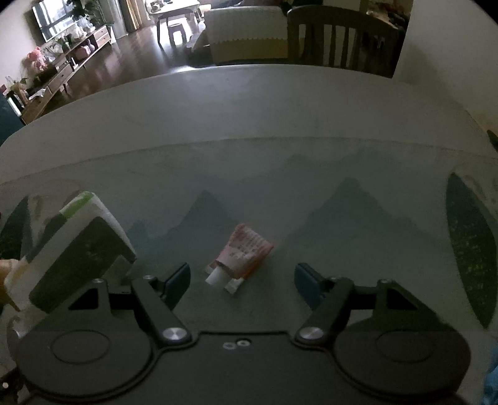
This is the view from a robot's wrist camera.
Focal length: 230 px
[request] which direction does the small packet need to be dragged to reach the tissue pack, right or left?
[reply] left
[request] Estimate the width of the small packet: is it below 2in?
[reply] Yes.
